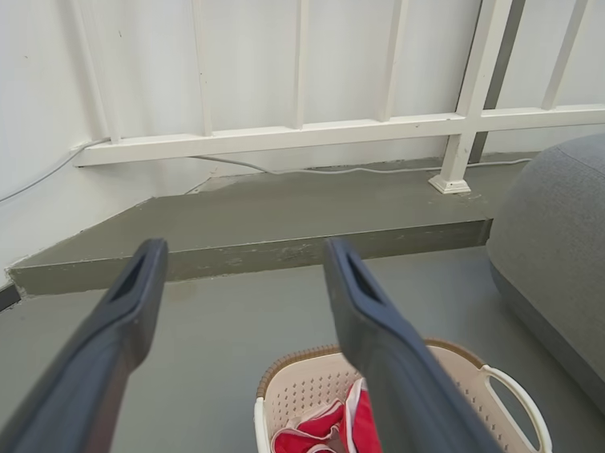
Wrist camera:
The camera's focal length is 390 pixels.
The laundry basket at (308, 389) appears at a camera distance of 21.3 in.
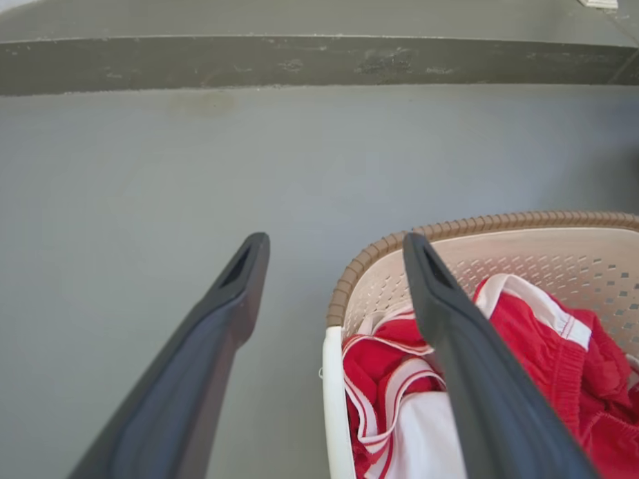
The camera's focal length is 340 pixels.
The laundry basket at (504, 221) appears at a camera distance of 9.2 in.
